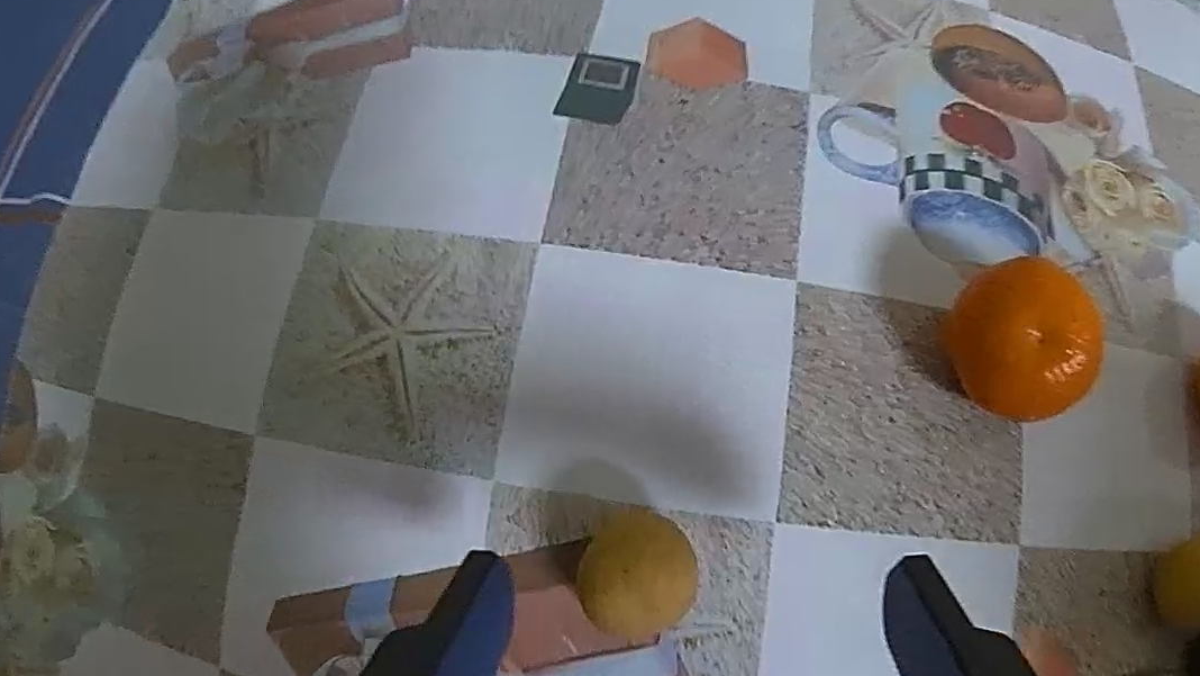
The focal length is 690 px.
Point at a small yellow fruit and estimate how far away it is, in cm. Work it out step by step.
Location: (637, 569)
Opposite edges: (610, 634), (668, 518)
Apparent size = √((668 − 610)² + (634 − 518)²) = 130 px
Physical size ≈ 2.7 cm
Distance from the camera = focal length × physical size ÷ apparent size = 690 × 2.7 ÷ 130 = 14.3 cm
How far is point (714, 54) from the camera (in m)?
0.190
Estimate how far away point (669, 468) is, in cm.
15.9
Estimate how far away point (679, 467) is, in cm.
15.9
